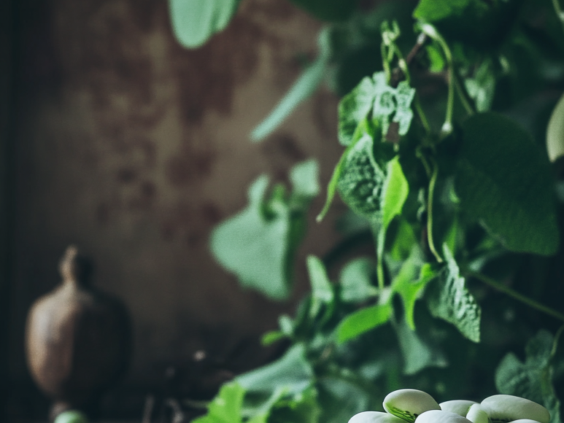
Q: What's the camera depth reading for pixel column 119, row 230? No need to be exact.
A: It's 72 cm away.
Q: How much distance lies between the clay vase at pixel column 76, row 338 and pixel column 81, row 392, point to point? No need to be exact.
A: The distance is about 3 cm.
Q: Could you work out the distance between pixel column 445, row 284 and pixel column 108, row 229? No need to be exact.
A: 29 cm or so.
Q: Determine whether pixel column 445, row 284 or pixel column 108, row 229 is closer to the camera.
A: Should be pixel column 445, row 284.
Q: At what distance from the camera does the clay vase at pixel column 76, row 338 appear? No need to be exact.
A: It's 62 cm away.
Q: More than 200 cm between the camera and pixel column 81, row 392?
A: No
